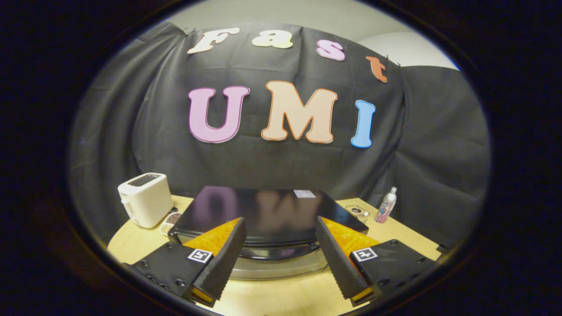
Tell me the distance from the camera to pixel [277, 198]. Give it in centimeters. Leave out the unit.
Answer:
32.4
Tell me how far into the scene pixel [326, 142] sits, measured from the camera. Give it in centimeters. Leave out the unit.
Answer:
67.0
From this vantage point, how far off is pixel [220, 167] (centimeters)? Leave out the unit.
Answer:
60.4
How far does the camera sit from pixel [185, 91] (centimeters)? Leave out the unit.
Answer:
47.9
